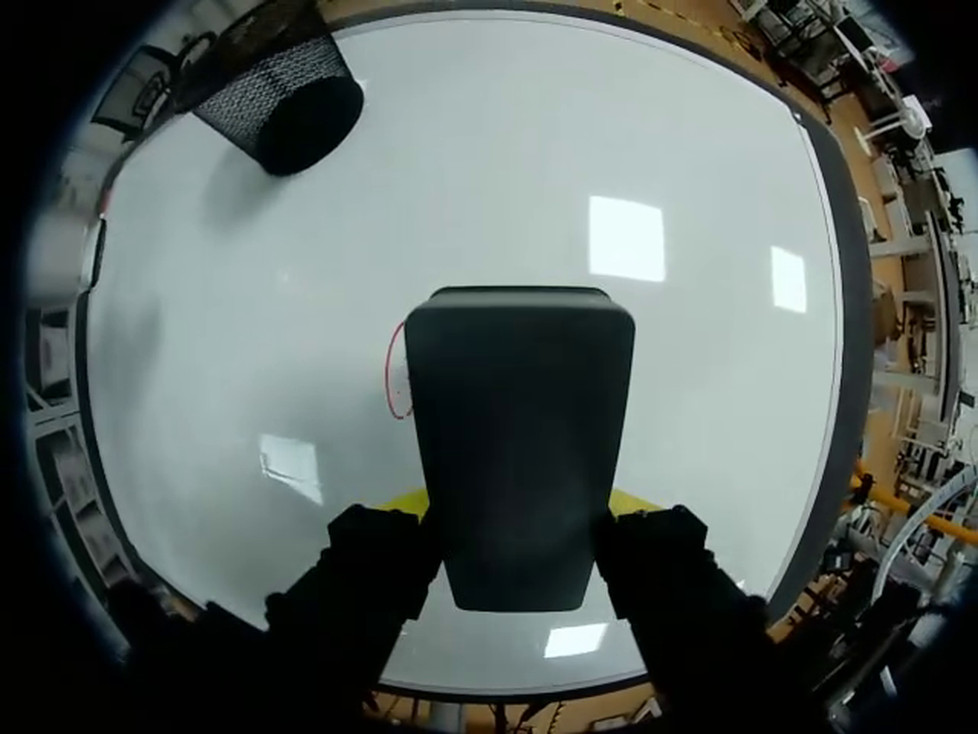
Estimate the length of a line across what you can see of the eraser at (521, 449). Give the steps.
Actual size ≈ 4.9 cm
Endpoints: (419, 449), (618, 449)
Size in the image = 618 − 419 = 199 px
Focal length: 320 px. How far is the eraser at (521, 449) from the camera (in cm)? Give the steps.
Distance from the camera = focal length × actual size ÷ size in the image = 320 × 4.9 ÷ 199 = 7.9 cm
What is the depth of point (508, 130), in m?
0.14
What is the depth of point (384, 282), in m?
0.15
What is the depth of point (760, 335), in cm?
16.4
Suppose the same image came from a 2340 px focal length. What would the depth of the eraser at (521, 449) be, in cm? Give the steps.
Distance from the camera = focal length × actual size ÷ size in the image = 2340 × 4.9 ÷ 199 = 57.6 cm
